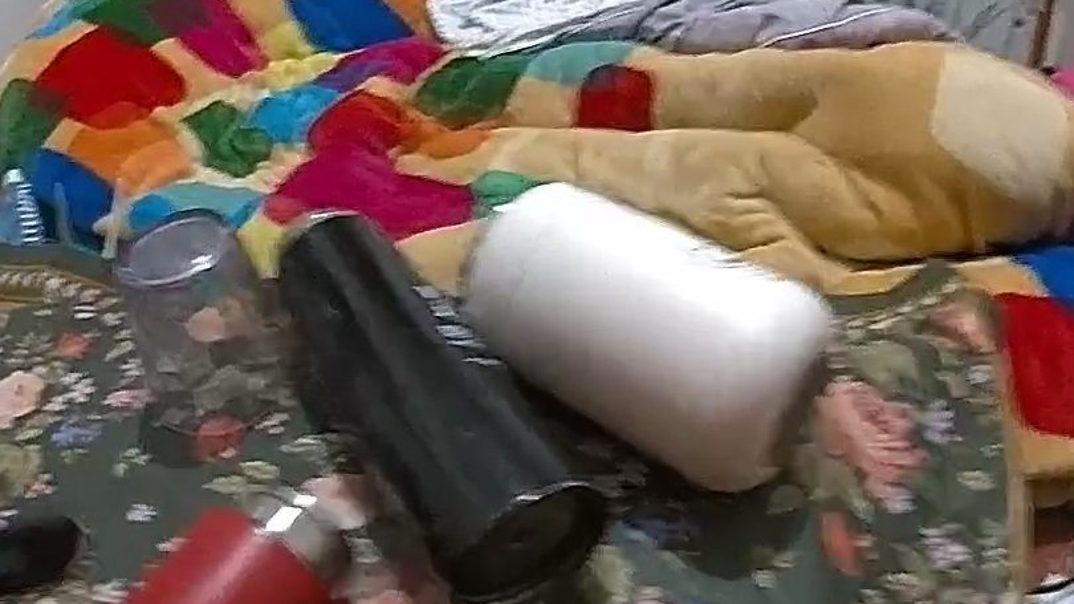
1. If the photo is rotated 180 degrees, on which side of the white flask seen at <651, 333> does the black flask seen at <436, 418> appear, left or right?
right
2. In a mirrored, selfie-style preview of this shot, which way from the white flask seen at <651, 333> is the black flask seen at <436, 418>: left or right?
right
